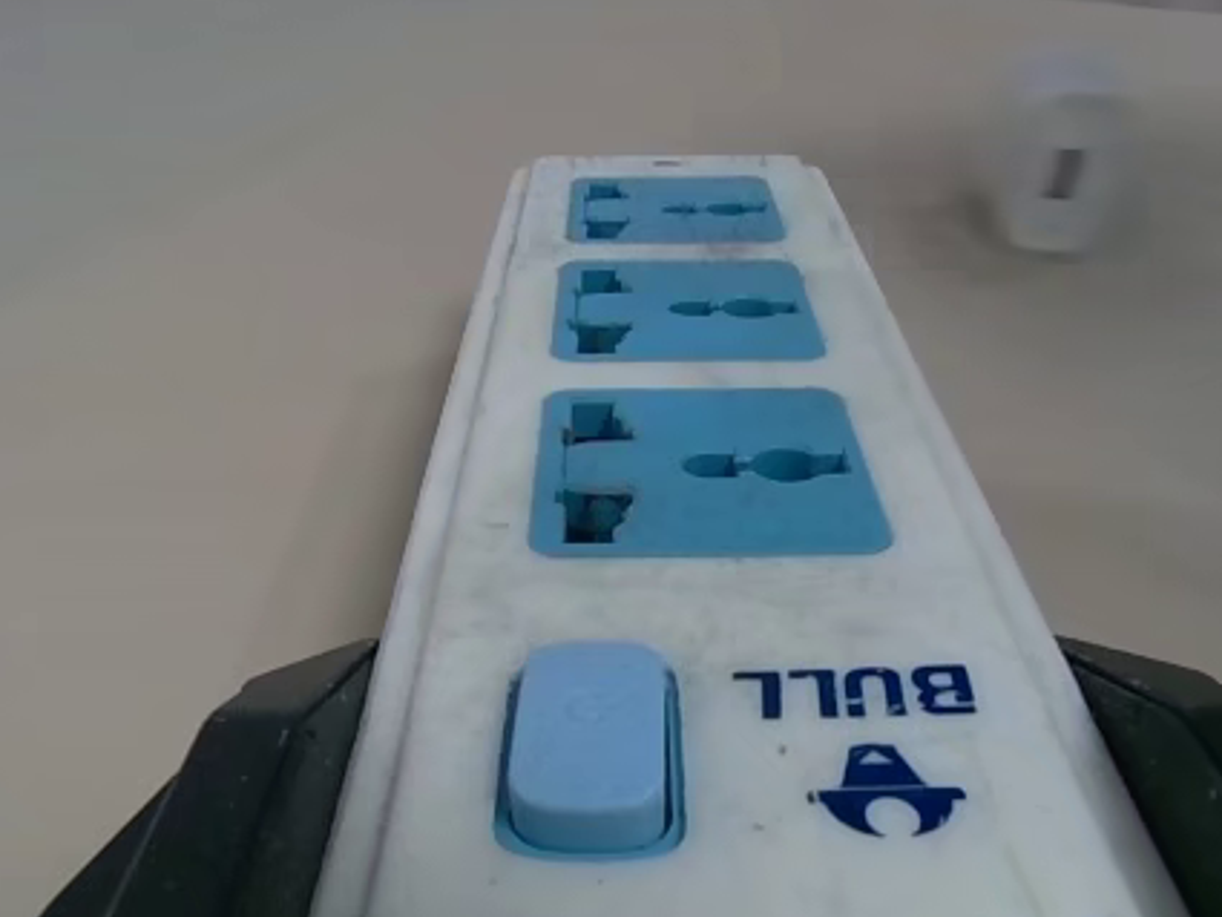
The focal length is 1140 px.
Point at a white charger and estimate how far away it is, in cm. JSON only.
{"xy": [1059, 159], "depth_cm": 25.7}
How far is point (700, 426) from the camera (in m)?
0.12
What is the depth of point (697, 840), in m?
0.07
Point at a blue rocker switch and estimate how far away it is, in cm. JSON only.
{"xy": [593, 748], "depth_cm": 7.7}
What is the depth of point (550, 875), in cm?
7.3
